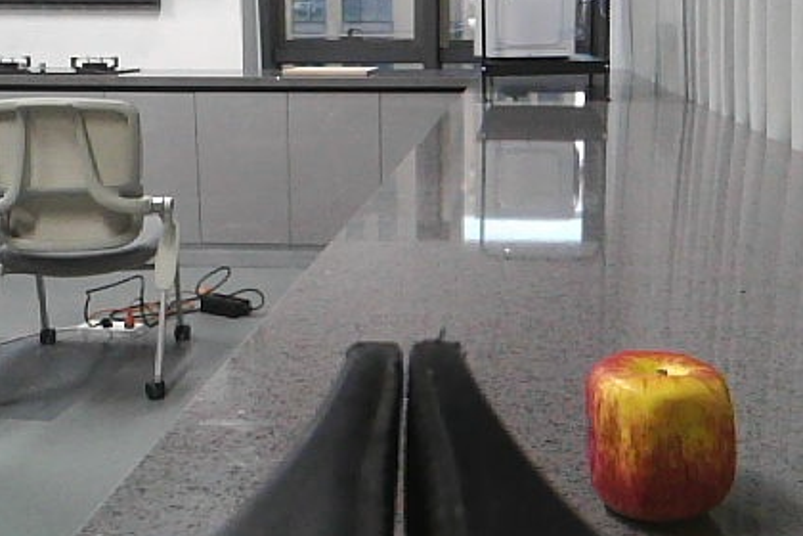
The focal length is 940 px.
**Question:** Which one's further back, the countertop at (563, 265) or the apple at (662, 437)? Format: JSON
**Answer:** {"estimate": "countertop"}

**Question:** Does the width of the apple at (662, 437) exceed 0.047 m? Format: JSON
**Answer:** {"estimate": true}

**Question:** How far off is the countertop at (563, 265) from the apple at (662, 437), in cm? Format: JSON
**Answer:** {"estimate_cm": 47.4}

